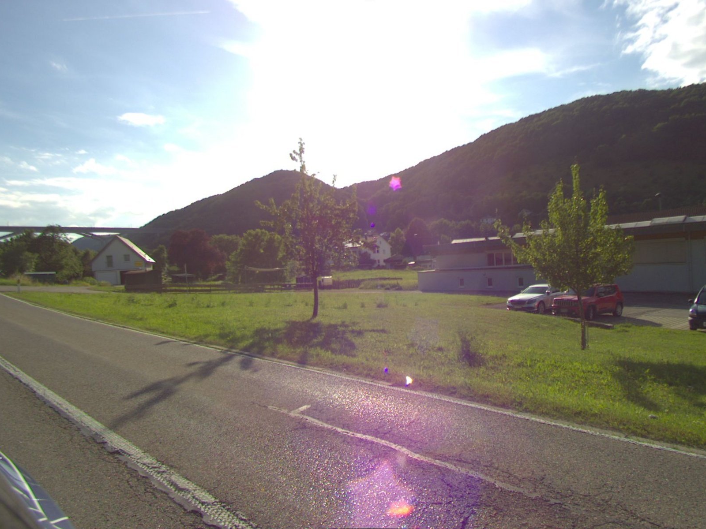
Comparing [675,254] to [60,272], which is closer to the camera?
[675,254]

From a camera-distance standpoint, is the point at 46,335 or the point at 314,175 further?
the point at 314,175

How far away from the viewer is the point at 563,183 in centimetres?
1089

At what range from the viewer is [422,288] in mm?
46518

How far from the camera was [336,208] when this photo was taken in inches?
694

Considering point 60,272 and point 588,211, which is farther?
point 60,272

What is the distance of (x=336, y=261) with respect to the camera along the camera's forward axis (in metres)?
18.1

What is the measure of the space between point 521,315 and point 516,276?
797 inches

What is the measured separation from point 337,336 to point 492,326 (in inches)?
273

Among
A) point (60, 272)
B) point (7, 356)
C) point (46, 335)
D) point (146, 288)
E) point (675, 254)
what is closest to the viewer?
point (7, 356)

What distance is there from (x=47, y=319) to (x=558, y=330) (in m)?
17.7

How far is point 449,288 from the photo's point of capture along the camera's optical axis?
43.9m

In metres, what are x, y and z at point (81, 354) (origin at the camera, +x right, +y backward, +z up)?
(-4.86, -8.14, -1.58)

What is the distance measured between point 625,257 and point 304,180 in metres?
11.9

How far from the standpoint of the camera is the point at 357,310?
23.1 m

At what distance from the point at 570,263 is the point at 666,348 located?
19.3 feet

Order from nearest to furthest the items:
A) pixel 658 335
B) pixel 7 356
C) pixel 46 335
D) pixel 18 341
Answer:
pixel 7 356 < pixel 18 341 < pixel 46 335 < pixel 658 335

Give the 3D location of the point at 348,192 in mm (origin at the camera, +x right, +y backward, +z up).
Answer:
(-149, -16942, 2688)

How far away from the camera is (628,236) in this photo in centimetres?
1013

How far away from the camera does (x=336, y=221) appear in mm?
18072

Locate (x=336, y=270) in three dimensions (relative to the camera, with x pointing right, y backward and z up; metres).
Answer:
(-0.65, -17.60, -0.24)

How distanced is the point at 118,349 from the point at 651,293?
110 feet

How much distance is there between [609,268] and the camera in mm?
10131
